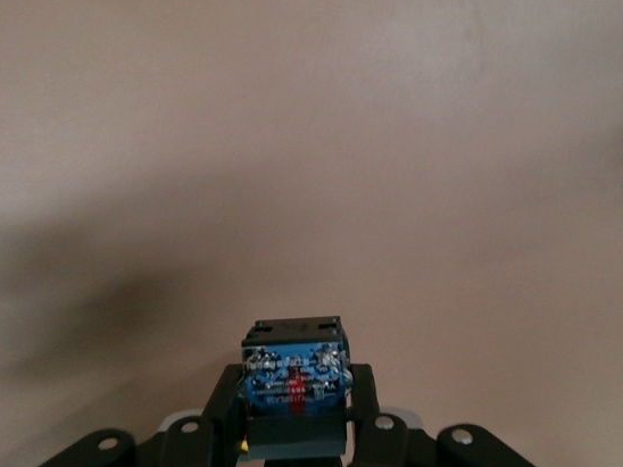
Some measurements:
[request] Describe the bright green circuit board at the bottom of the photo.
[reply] the circuit board is blue, not green
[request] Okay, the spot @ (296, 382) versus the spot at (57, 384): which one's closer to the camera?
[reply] spot @ (296, 382)
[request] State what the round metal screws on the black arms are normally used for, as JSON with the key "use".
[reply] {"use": "fastening parts together"}
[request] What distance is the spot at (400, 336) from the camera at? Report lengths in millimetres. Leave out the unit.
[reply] 450
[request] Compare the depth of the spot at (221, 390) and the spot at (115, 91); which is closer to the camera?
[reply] spot at (221, 390)
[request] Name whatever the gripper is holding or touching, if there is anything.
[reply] nothing that can be seen
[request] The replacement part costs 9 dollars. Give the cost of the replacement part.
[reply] 9 dollars
